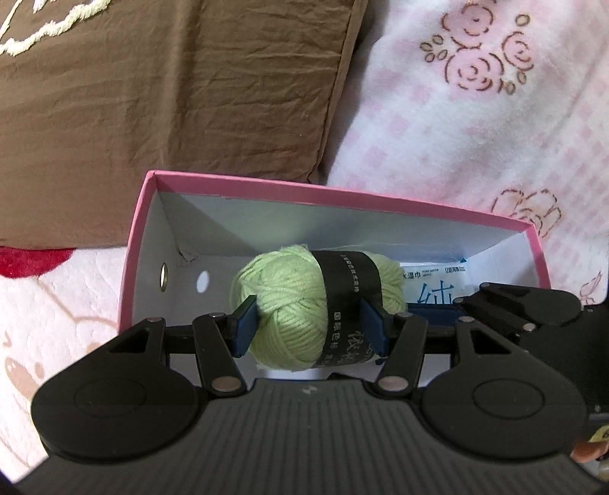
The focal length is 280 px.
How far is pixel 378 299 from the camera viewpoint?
15.3cm

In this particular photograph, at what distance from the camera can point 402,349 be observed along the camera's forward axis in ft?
0.248

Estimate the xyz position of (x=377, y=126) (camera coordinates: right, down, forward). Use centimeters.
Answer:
(4.7, -7.4, 18.1)

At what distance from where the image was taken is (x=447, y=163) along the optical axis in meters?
0.169

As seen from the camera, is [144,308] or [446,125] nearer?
[144,308]

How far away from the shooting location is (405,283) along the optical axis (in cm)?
22.9

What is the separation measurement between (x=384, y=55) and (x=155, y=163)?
0.505 ft

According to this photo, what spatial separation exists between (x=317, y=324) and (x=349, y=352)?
0.027 meters

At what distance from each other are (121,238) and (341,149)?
17.6 centimetres

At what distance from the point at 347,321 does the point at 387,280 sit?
3.8 centimetres

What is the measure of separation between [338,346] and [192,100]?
14.6cm

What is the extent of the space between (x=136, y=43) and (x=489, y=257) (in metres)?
0.312

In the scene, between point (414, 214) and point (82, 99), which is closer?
point (82, 99)

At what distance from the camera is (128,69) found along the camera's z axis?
0.100 meters

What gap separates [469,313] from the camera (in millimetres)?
160

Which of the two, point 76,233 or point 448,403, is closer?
point 448,403

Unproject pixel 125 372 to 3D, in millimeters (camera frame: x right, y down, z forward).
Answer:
(-47, 36, 56)

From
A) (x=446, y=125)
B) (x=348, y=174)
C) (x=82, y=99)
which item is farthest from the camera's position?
(x=348, y=174)

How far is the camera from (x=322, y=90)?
0.147 metres

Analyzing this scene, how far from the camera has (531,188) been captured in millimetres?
184

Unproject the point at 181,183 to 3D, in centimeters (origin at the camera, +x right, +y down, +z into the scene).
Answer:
(-5.7, -2.3, 11.9)

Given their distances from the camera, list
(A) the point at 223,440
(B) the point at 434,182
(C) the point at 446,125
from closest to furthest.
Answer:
(A) the point at 223,440 < (C) the point at 446,125 < (B) the point at 434,182

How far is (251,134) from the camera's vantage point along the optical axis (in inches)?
5.59
